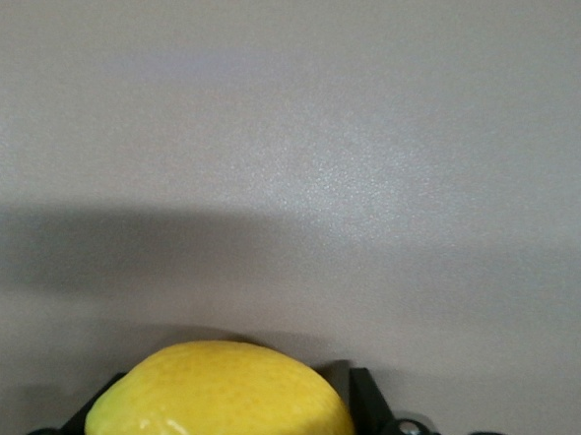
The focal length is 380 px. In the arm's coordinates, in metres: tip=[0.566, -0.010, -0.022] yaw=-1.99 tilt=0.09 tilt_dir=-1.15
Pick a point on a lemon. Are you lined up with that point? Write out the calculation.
Lemon: pixel (222, 409)
Spot straight below the gripper: (243, 376)
Error right in the image ≈ -0.007 m
Error up in the image ≈ 0.015 m, after correcting for the viewing angle (in raw pixels, the point is below the landing spot)
Image right, in the arm's axes = (cos(yaw), sin(yaw)) = (cos(-1.99), sin(-1.99)) = (-0.407, -0.913)
Image up, in the arm's axes = (-sin(yaw), cos(yaw)) = (0.913, -0.407)
Move = error right × image right + error up × image up = -0.007 × (-0.407, -0.913) + 0.015 × (0.913, -0.407) = (0.017, 0.000) m
Target = tip + move = (0.566, -0.010) + (0.017, 0.000) = (0.583, -0.010) m
Distance to move = √(0.017² + 0.000²) = 0.017 m
Lined up (within 0.02 m)? 0.017 < 0.02, so yes
